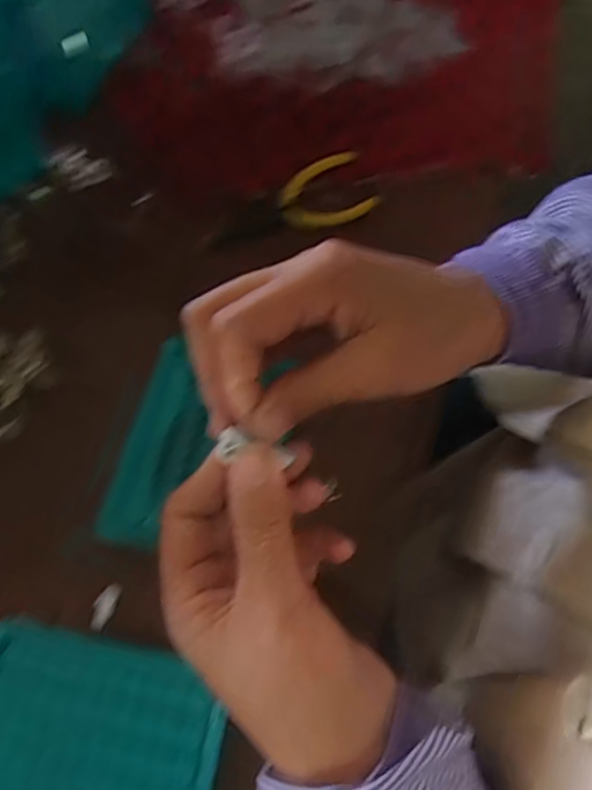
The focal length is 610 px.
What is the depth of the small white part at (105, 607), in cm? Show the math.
Edge pixels: (115, 583), (92, 630)
Actual span across the line of sight ≈ 3.0 cm
Span in pixels = √((115 − 92)² + (630 − 583)²) = 52 px
Depth = focal length × actual span / span in pixels = 610 × 3.0 / 52 = 35.2 cm
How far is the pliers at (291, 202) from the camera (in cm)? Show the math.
Edge pixels: (214, 250), (371, 180)
Actual span across the line of sight ≈ 12.2 cm
Span in pixels = √((371 − 214)² + (250 − 180)²) = 172 px
Depth = focal length × actual span / span in pixels = 610 × 12.2 / 172 = 43.3 cm
